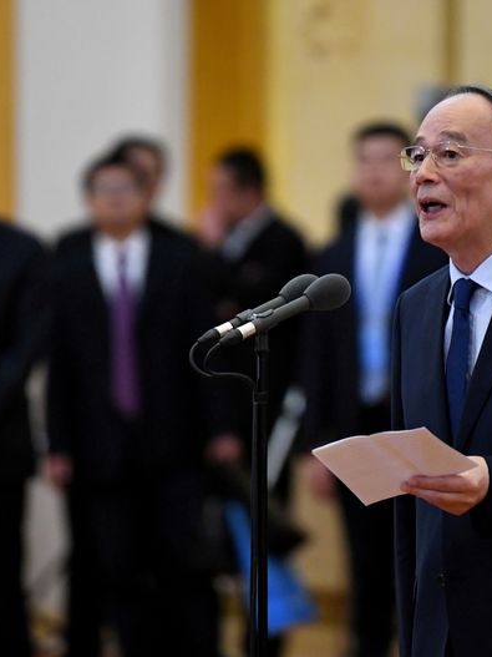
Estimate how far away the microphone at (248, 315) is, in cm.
650.2
